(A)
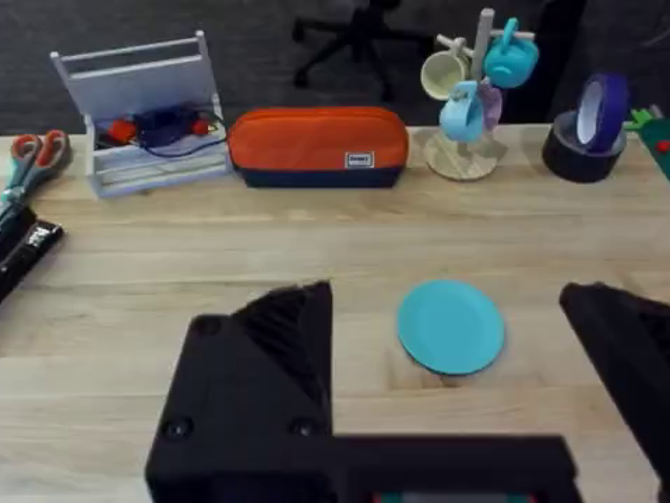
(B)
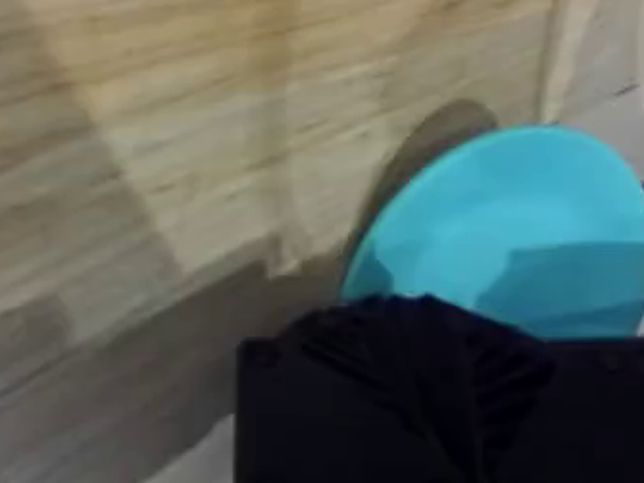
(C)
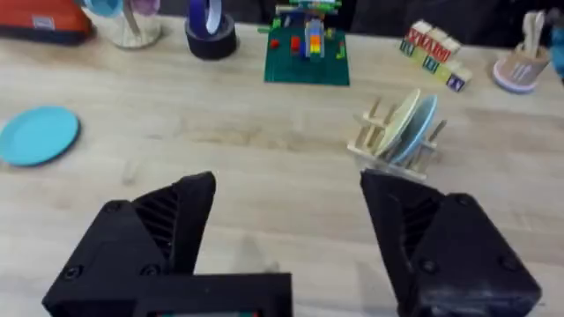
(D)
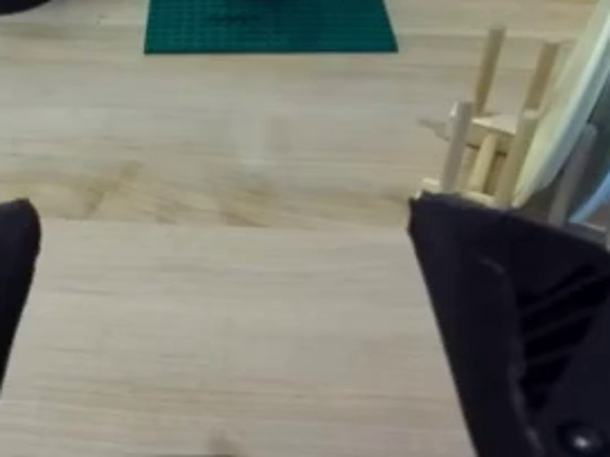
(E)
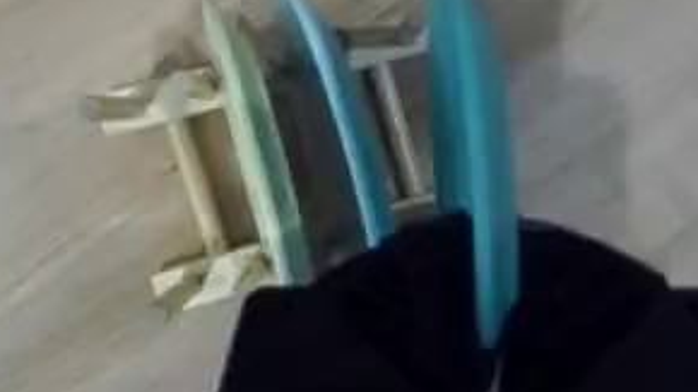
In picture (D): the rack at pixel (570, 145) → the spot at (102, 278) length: 21 centimeters
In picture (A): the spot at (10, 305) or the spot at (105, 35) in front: The spot at (10, 305)
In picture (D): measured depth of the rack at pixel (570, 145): 34 centimeters
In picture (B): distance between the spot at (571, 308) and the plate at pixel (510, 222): 4 centimeters
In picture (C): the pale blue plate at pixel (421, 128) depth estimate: 42 centimeters
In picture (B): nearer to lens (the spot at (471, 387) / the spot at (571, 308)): The spot at (471, 387)
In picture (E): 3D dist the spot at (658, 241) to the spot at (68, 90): 24 centimeters
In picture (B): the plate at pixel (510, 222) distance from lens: 21 centimeters
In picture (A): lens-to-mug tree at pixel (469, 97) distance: 60 centimeters
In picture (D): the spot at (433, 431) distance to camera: 33 centimeters
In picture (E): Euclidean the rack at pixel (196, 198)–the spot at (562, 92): 15 centimeters
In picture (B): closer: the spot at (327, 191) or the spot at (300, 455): The spot at (300, 455)
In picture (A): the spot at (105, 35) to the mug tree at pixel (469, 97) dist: 234 centimeters
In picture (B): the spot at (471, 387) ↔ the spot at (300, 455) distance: 5 centimeters
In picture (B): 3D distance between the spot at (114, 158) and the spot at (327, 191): 7 centimeters
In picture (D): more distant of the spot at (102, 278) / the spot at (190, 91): The spot at (190, 91)
